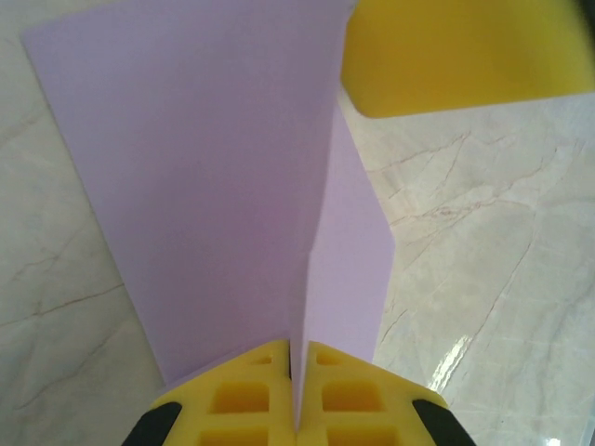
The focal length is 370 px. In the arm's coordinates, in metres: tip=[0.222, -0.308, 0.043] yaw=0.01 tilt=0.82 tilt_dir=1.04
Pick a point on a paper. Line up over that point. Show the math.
Paper: pixel (192, 106)
Spot straight below the gripper: (256, 352)
Error right in the picture ≈ -0.024 m
Error up in the picture ≈ 0.077 m
Picture right, in the arm's axes = (cos(yaw), sin(yaw)) = (cos(0.01), sin(0.01)) = (1.000, 0.010)
Picture up, in the arm's axes = (-sin(yaw), cos(yaw)) = (-0.010, 1.000)
Move = error right · picture right + error up · picture up = -0.024 · (1.000, 0.010) + 0.077 · (-0.010, 1.000) = (-0.025, 0.077) m
Target = tip + move = (0.222, -0.308) + (-0.025, 0.077) = (0.197, -0.231) m
Distance to move = √((-0.025)² + 0.077²) = 0.081 m
Already lined up (within 0.02 m)? 0.081 ≥ 0.02, so no
